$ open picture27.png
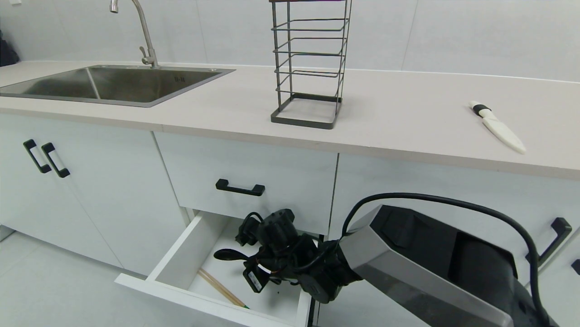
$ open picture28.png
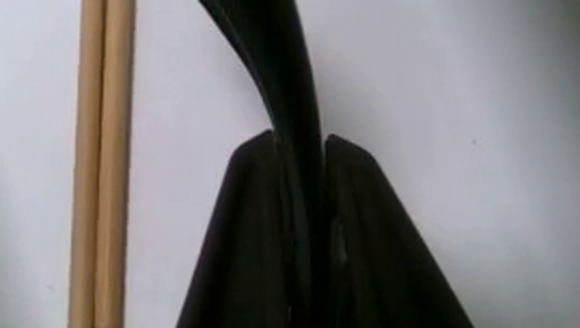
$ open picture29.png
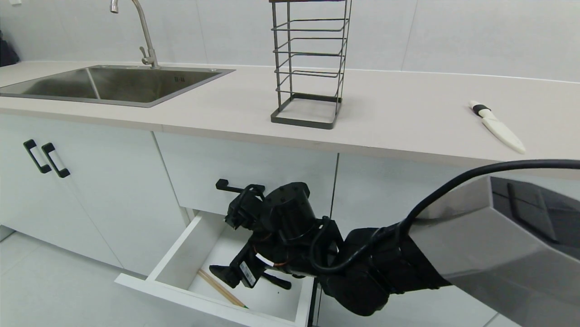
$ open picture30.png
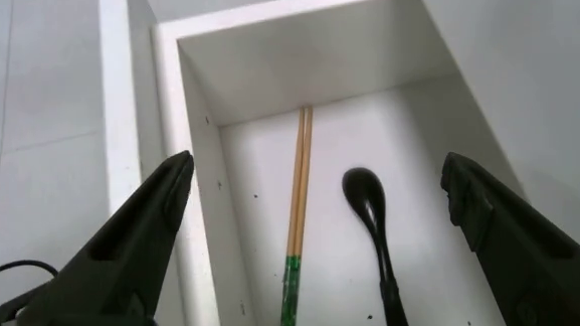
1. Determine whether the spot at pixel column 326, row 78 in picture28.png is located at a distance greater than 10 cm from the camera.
yes
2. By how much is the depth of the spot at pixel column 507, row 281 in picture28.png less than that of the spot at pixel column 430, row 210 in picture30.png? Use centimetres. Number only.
12.2
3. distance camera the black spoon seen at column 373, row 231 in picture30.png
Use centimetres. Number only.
30.5
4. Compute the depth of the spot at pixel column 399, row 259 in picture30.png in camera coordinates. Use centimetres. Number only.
30.2
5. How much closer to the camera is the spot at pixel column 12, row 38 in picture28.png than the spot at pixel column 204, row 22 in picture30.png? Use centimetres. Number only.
3.3
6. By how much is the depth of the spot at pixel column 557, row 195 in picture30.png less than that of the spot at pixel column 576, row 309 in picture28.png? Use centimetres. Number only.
6.3
